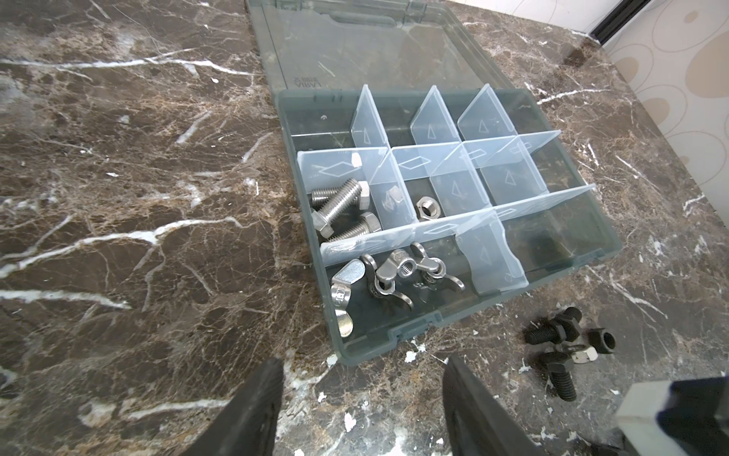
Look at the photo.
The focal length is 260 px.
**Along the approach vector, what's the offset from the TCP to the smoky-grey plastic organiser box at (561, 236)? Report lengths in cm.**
The along-axis distance from the fingertips to the smoky-grey plastic organiser box at (561, 236) works out to 19.8 cm.

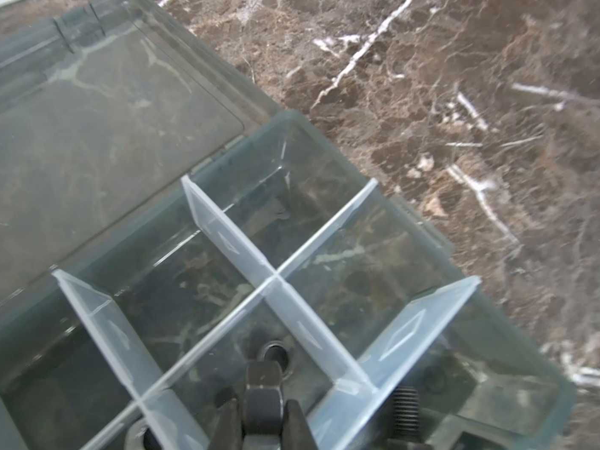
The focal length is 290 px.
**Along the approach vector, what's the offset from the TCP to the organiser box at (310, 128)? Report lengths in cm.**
The along-axis distance from the fingertips to the organiser box at (310, 128) works out to 11.6 cm.

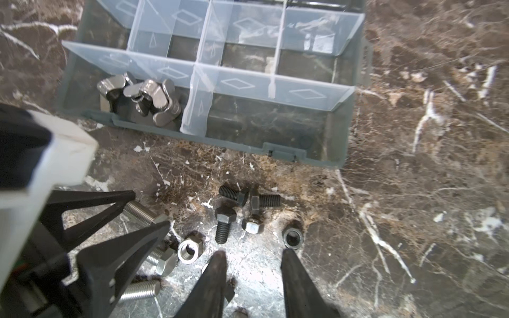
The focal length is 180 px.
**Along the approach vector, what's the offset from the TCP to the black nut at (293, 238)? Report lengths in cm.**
The along-axis distance from the fingertips to the black nut at (293, 238) works out to 7.6 cm.

